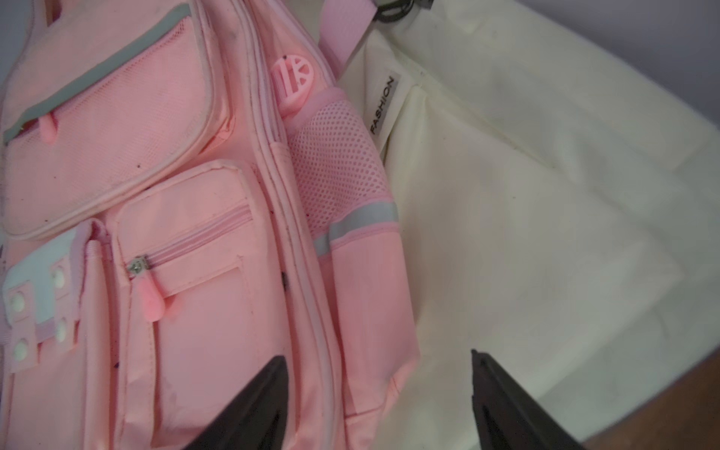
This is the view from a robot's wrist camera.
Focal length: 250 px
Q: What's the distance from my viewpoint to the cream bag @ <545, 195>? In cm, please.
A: Depth: 14.3 cm.
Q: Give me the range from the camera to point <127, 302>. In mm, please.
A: About 159 mm from the camera.
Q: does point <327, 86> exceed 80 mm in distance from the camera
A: yes
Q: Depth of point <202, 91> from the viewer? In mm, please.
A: Its depth is about 157 mm.
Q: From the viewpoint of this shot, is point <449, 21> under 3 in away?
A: no
